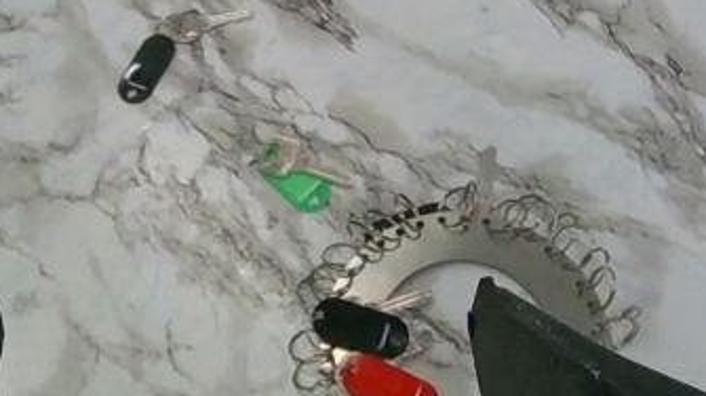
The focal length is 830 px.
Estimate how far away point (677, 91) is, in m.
0.449
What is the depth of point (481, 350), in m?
0.145
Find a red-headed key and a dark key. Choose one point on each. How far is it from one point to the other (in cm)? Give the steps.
Red-headed key: pixel (401, 394), depth ~ 39.2 cm
Dark key: pixel (350, 325), depth ~ 40.7 cm
Gap across the image ~ 3.8 cm
Depth gap = 40.7 - 39.2 = 1.5 cm
Straight-line distance = sqrt(gap across the image**2 + depth gap**2) = sqrt(3.8**2 + 1.5**2) = 4.1 cm
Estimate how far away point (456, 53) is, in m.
0.478
